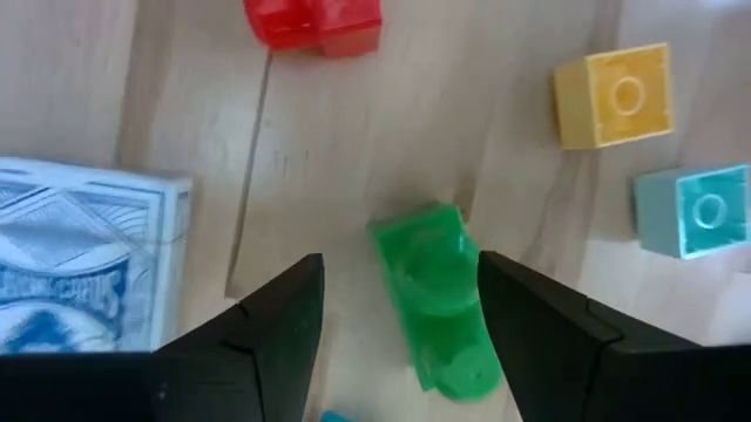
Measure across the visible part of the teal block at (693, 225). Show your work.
Actual size ≈ 3.4 cm
Endpoints: (689, 169), (696, 257)
Size in the image = √((696 - 689)² + (257 - 169)²) = 88 px
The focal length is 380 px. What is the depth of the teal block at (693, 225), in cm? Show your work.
Distance = focal length × actual size / size in the image = 380 × 3.4 / 88 = 14.7 cm
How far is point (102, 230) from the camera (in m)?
0.11
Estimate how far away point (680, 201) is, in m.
0.14
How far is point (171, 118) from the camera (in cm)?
13.0
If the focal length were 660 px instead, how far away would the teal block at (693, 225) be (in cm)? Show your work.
Distance = focal length × actual size / size in the image = 660 × 3.4 / 88 = 25.5 cm
